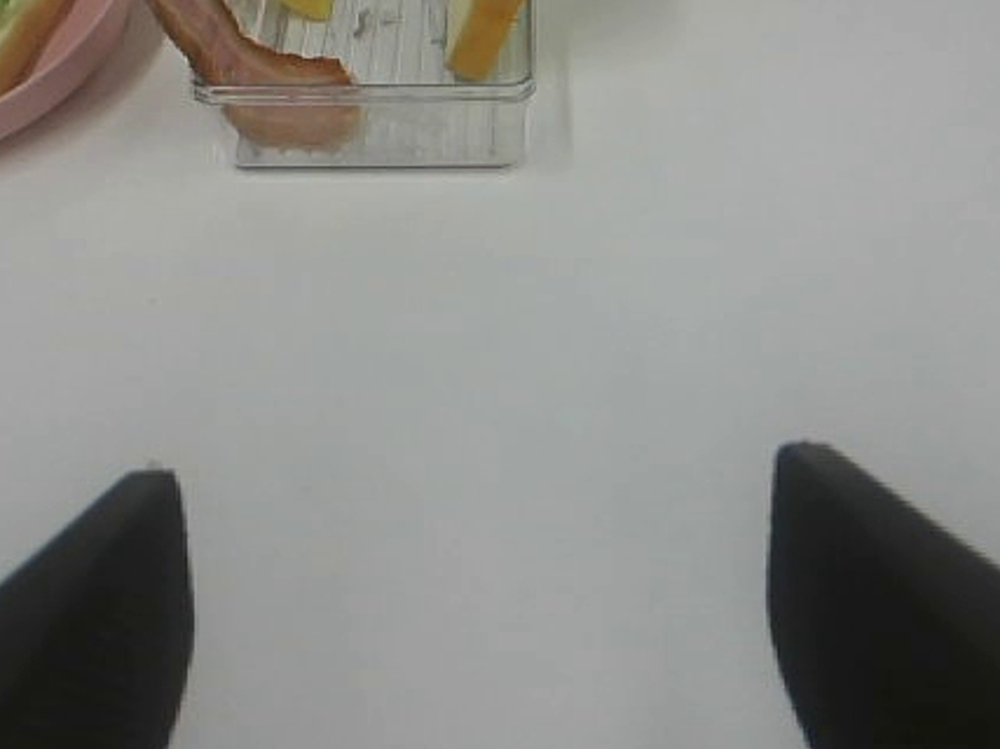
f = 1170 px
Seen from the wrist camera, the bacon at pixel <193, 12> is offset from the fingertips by 3.7 in left.
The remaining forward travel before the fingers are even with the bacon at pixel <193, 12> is 13.4 in.
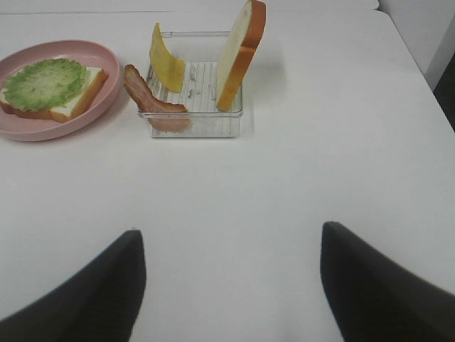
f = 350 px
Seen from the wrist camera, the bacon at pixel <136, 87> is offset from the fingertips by 4.1 in left.
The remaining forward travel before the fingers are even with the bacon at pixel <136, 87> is 13.3 in.
